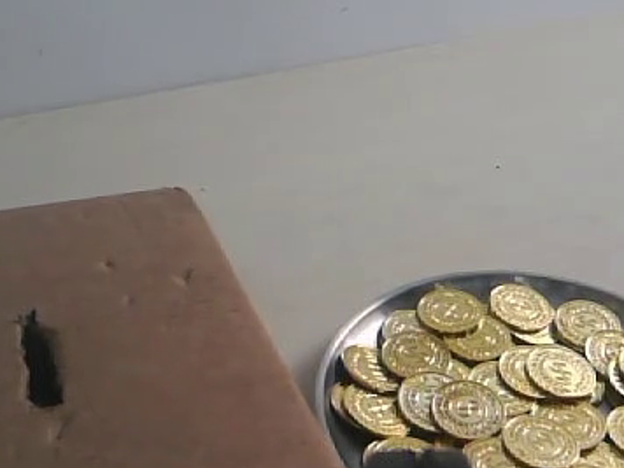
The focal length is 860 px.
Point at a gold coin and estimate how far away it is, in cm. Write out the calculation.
Location: (468, 411)
Edge pixels: (432, 410), (503, 410)
Size in the image = 503 - 432 = 71 px
Physical size ≈ 3.3 cm
Depth = focal length · physical size / size in the image = 860 · 3.3 / 71 = 40.0 cm
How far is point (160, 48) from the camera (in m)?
0.649
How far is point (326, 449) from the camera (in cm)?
23.3
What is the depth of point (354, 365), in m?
0.404
